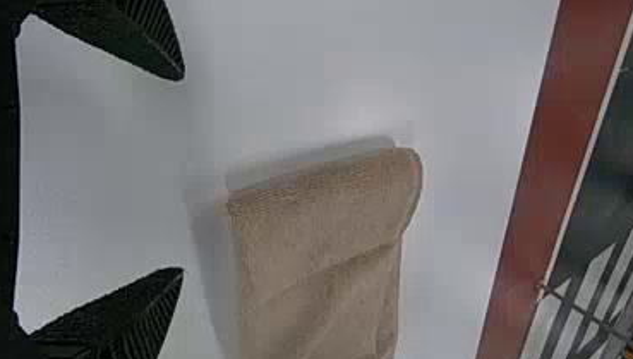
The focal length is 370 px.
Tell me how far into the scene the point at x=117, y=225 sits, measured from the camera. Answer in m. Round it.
Around 0.23 metres.
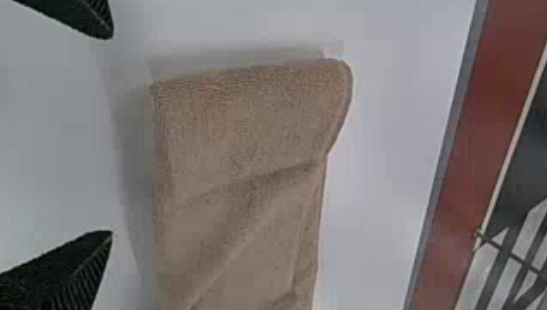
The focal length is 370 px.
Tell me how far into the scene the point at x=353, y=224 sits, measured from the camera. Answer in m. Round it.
Around 0.48 metres.
